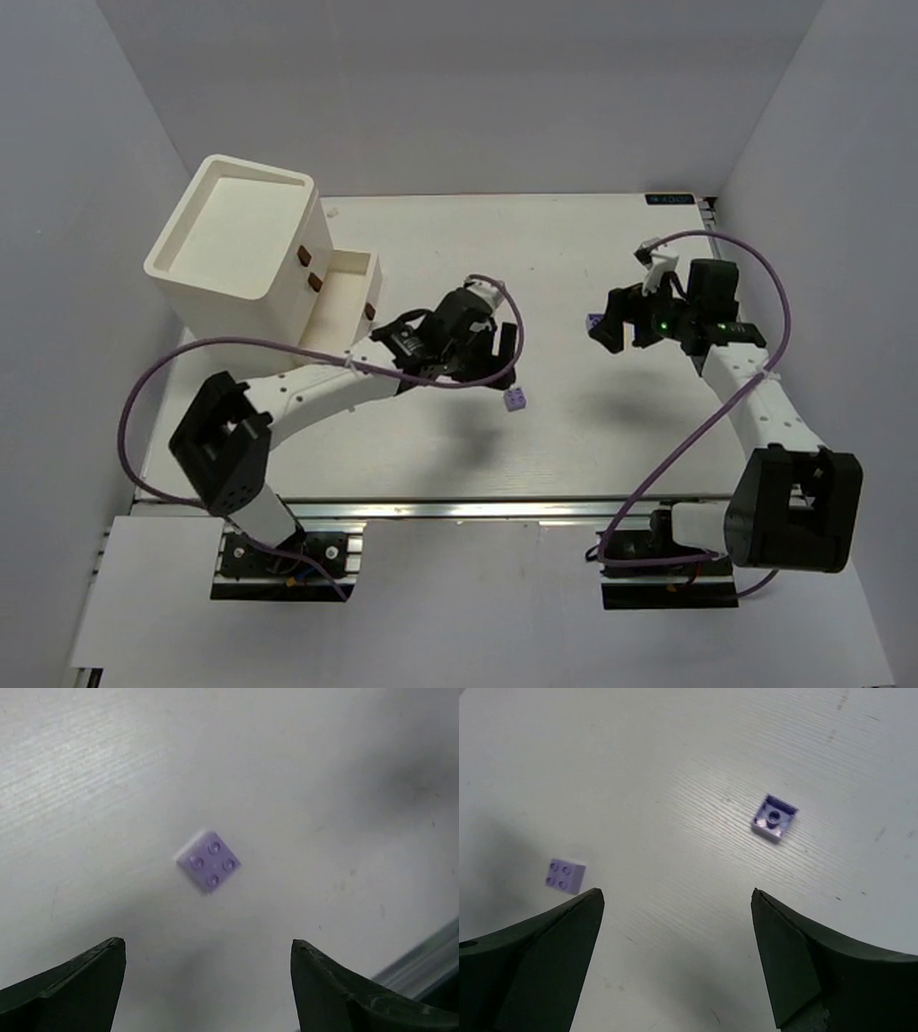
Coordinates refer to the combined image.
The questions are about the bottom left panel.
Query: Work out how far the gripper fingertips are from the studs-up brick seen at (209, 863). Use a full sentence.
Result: From the fingertips, the distance to the studs-up brick seen at (209, 863) comes to 0.108 meters.
